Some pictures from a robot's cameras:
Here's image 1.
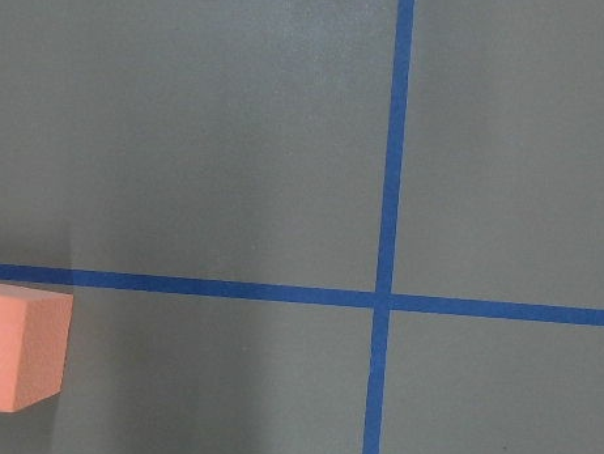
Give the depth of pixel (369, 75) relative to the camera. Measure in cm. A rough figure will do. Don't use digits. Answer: thirty-eight centimetres
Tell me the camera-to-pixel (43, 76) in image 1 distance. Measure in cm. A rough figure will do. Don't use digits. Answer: thirty-nine centimetres
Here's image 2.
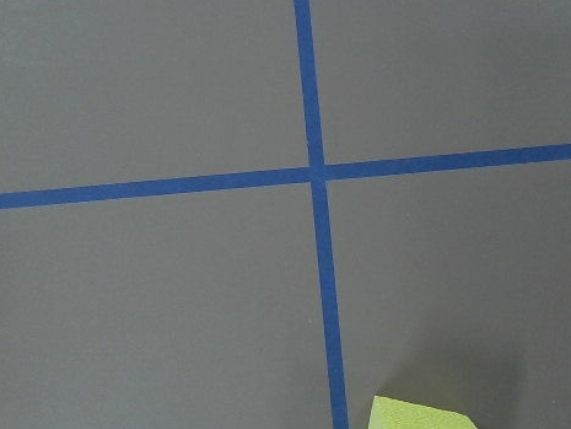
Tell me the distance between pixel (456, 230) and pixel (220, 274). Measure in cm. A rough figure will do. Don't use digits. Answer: sixteen centimetres
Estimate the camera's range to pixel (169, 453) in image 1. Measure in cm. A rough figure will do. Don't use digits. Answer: thirty-seven centimetres
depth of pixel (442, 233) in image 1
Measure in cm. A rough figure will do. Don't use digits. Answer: thirty-seven centimetres
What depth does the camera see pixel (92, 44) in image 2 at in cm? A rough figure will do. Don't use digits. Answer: thirty-nine centimetres
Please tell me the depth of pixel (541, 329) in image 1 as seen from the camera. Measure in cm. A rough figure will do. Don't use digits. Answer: thirty-seven centimetres
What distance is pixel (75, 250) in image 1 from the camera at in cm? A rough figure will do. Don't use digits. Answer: thirty-eight centimetres
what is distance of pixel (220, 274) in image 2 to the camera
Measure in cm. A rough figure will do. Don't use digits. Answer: thirty-nine centimetres
